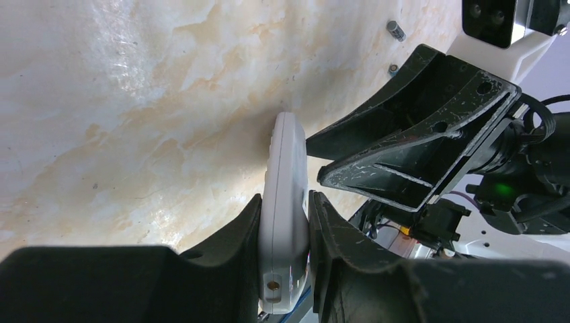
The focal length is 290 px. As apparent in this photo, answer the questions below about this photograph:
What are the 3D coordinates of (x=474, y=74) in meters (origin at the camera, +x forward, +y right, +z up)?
(0.192, 0.123, 0.058)

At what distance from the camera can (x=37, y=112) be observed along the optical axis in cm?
10.3

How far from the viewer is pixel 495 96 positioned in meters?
0.167

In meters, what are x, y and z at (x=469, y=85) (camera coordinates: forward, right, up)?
(0.180, 0.112, 0.047)

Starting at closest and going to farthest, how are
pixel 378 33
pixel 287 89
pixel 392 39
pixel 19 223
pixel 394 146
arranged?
1. pixel 19 223
2. pixel 394 146
3. pixel 287 89
4. pixel 378 33
5. pixel 392 39

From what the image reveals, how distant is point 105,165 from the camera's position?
12.9cm

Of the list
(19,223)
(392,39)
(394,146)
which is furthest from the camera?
(392,39)

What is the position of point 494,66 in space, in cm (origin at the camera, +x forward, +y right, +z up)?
(19.5, 13.9, 6.4)

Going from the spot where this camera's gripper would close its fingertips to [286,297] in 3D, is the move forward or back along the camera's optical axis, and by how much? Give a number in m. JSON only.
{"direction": "back", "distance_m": 0.036}

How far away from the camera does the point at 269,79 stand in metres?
0.193

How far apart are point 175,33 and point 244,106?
0.204ft

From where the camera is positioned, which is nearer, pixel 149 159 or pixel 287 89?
pixel 149 159

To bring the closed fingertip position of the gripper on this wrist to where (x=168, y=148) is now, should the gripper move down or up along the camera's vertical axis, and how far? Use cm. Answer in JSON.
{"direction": "up", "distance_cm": 2.6}

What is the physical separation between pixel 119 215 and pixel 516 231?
1.108 feet

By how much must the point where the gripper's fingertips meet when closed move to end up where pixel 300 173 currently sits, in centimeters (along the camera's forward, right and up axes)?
(0.5, 0.6, 1.3)

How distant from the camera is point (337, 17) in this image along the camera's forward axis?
22.9 cm

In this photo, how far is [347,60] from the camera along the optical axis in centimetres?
26.8

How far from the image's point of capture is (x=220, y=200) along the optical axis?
20.1 centimetres

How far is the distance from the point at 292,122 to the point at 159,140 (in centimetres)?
8.0

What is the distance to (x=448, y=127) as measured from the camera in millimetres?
176

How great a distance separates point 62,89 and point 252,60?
0.099 meters

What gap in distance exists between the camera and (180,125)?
153 millimetres

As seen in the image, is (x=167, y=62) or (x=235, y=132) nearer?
(x=167, y=62)

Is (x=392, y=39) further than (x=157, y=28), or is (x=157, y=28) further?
(x=392, y=39)

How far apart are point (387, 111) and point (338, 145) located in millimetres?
45

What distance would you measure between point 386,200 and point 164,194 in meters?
0.146

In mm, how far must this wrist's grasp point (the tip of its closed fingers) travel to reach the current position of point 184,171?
64
